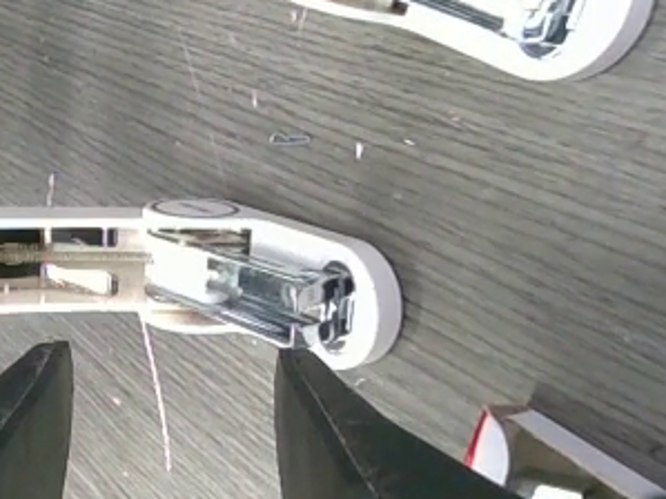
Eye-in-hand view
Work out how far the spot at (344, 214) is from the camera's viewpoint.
191 mm
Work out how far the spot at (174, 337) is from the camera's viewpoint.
240 mm
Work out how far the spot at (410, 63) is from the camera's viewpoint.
175 mm
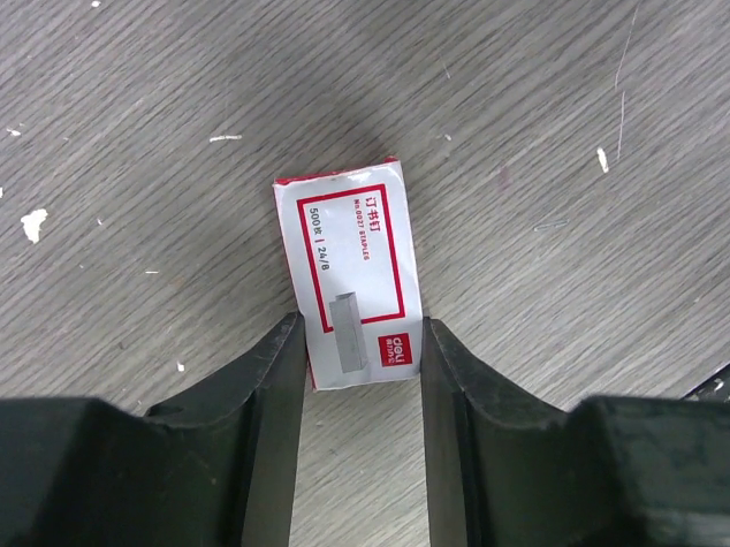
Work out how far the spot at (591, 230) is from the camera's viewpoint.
155 mm
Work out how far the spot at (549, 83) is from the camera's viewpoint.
145 mm
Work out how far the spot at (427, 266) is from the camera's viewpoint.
152 mm
